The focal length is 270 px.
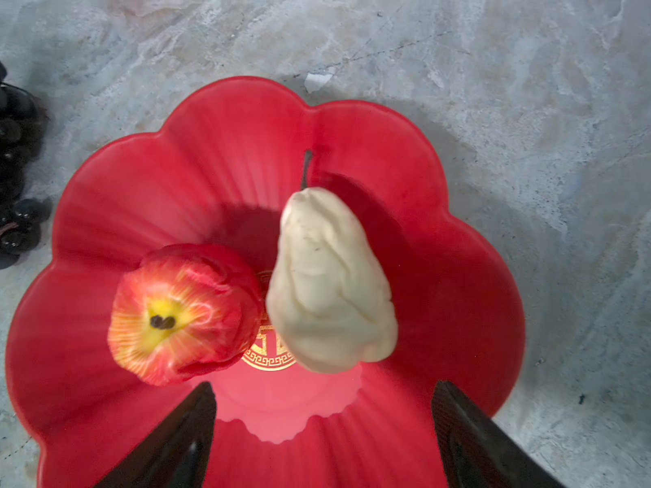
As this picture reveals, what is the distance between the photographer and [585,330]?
0.545 feet

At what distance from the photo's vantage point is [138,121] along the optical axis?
0.711 feet

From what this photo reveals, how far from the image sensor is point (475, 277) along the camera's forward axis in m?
0.14

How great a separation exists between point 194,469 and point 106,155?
158mm

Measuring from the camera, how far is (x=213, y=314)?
0.12m

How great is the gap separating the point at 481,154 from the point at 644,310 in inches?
4.95

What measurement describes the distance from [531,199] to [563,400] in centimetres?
11.3

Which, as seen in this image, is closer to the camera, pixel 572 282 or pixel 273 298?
pixel 273 298

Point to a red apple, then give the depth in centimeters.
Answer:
[178, 314], 12.0 centimeters

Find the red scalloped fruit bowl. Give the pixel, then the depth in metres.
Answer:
(98, 203), 0.158 metres

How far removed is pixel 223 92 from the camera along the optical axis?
15.7 centimetres

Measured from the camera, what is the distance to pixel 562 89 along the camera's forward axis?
7.61 inches

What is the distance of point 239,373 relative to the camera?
0.579 ft

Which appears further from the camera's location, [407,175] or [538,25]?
[538,25]

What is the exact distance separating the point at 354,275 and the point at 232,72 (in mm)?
191

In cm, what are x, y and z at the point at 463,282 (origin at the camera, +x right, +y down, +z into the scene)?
(6.9, 1.8, 14.0)

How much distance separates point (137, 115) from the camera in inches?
8.57

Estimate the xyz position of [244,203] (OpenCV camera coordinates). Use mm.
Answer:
(-55, -26, 185)

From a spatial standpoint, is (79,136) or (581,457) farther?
(79,136)
